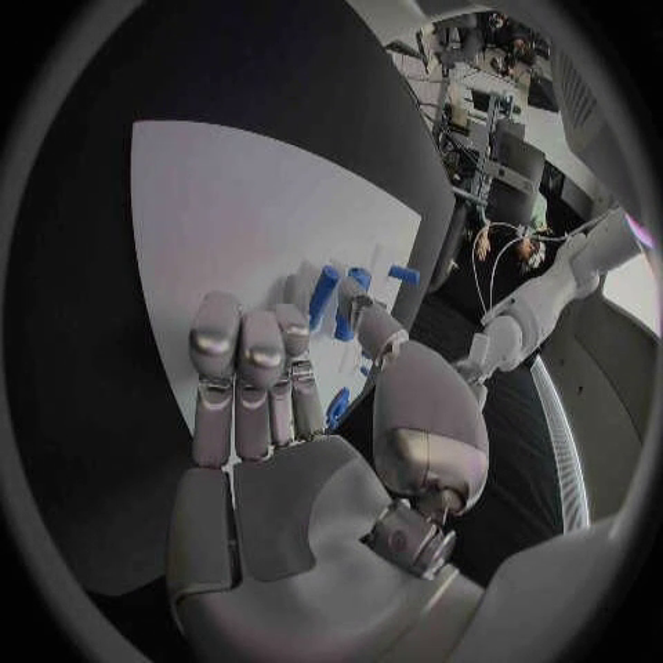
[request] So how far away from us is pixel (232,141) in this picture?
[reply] ~68 mm
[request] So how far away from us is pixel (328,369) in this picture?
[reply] ~262 mm
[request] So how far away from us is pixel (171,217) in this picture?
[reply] ~64 mm
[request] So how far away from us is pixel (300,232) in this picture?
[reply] ~128 mm
